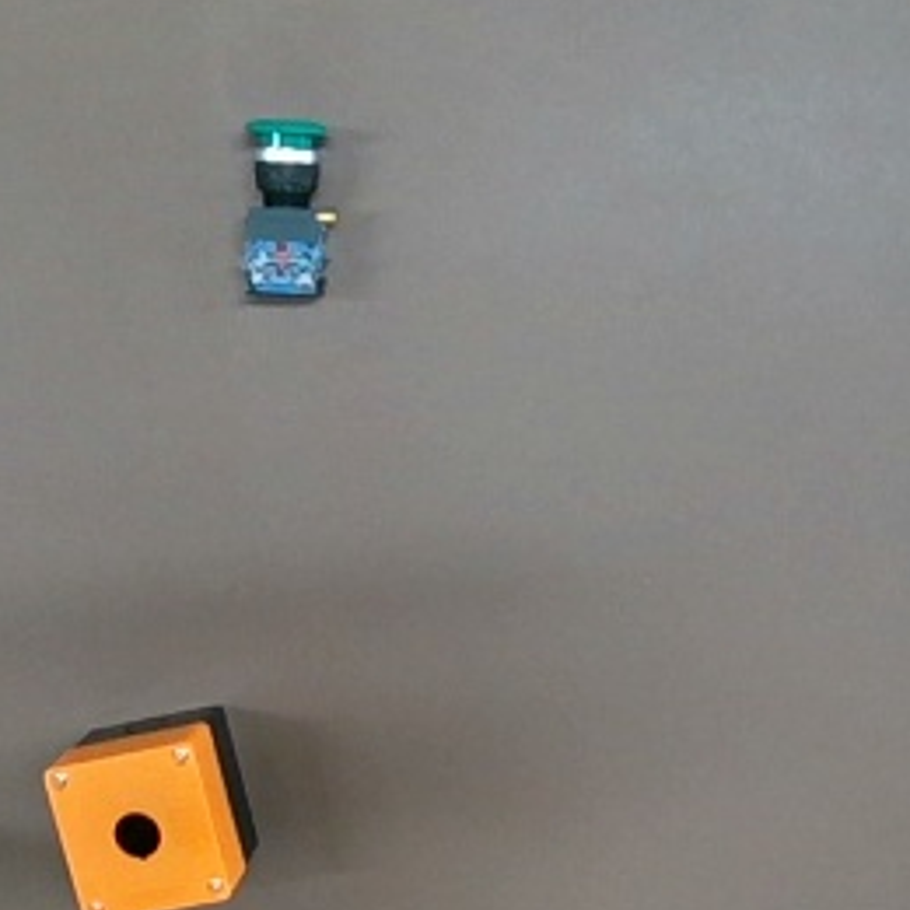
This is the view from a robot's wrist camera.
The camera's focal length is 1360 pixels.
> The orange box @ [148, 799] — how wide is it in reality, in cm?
roughly 8.4 cm
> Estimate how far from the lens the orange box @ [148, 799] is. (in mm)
I'd estimate 619 mm.
